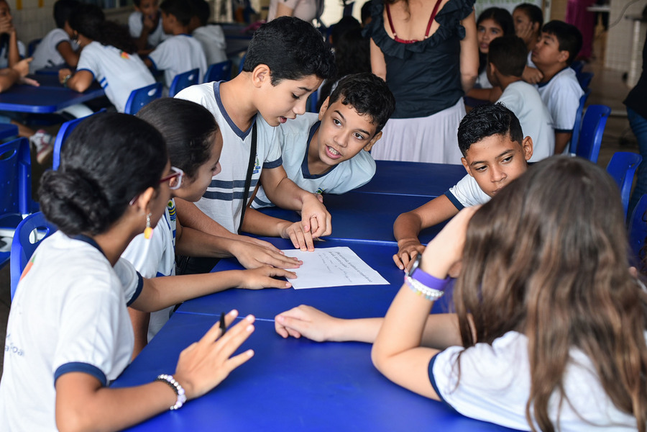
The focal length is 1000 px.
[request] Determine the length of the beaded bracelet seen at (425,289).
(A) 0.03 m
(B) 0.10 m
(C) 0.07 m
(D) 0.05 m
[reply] C
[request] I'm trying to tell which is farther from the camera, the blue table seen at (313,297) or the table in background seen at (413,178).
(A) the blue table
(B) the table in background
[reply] B
